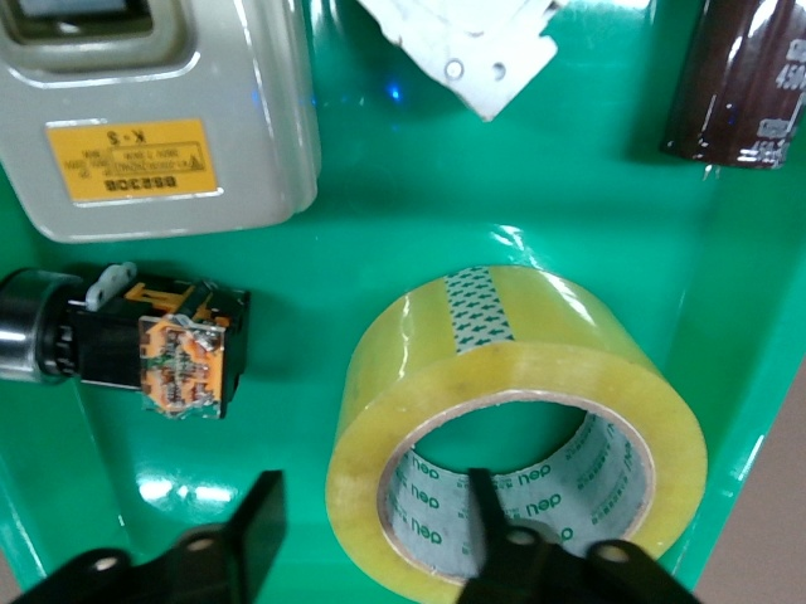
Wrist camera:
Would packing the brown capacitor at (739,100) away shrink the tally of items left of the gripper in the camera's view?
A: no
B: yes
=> A
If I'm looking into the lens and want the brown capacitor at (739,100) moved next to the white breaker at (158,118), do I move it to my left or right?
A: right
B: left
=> A
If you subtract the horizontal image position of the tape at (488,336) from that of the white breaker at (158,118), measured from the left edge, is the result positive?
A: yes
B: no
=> B
